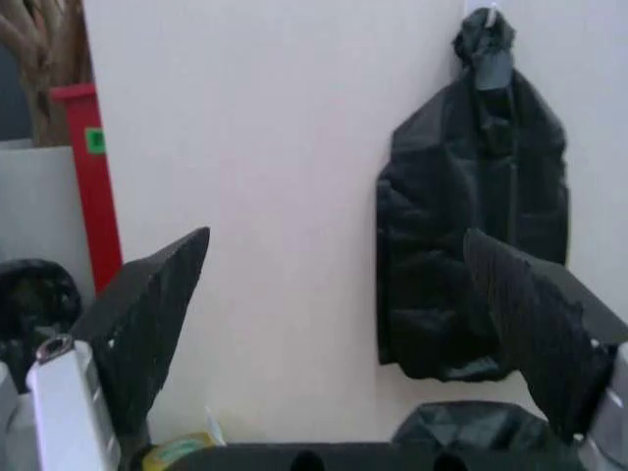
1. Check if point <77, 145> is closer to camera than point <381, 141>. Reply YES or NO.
NO
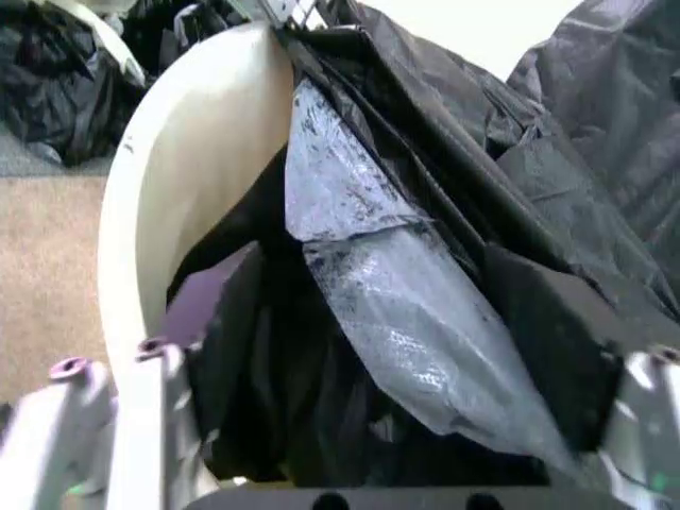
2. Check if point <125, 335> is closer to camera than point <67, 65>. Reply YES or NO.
YES
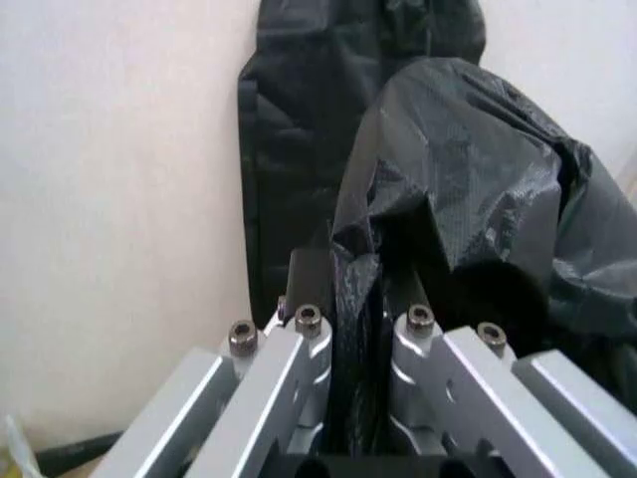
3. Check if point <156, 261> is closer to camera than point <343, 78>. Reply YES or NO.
NO
